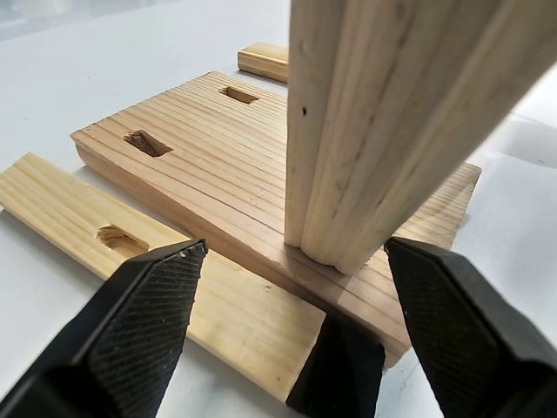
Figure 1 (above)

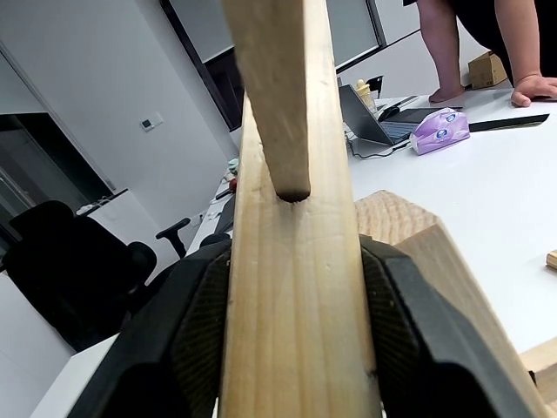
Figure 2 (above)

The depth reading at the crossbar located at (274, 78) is 0.054 metres.
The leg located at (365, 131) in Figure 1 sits 0.061 metres from the camera.
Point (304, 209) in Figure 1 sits 0.099 metres from the camera.
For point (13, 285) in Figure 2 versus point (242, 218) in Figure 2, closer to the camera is point (242, 218) in Figure 2.
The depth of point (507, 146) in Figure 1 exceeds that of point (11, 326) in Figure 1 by 0.116 metres.
